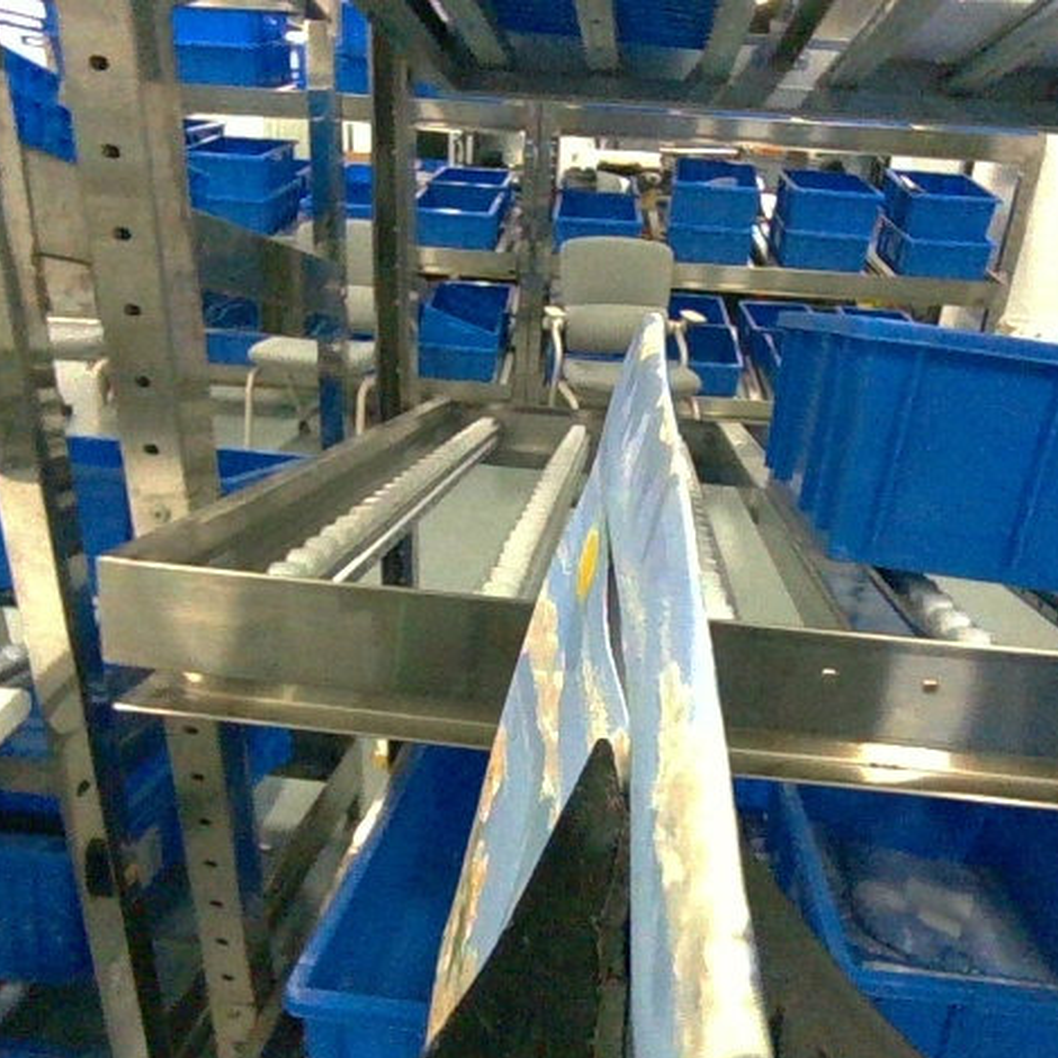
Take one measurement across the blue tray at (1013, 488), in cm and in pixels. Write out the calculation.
Real span ≈ 17.1 cm
Edges: (1001, 581), (1034, 342)
Apparent span = sqrt((1034 - 1001)^2 + (581 - 342)^2) = 241 px
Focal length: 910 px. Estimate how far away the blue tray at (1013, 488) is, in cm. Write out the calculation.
Depth = focal length * real span / apparent span = 910 * 17.1 / 241 = 64.6 cm
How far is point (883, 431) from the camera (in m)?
0.63
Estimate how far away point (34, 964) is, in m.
1.01
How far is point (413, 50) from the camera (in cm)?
105.1
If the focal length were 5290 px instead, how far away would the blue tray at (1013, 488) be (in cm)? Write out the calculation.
Depth = focal length * real span / apparent span = 5290 * 17.1 / 241 = 375.3 cm
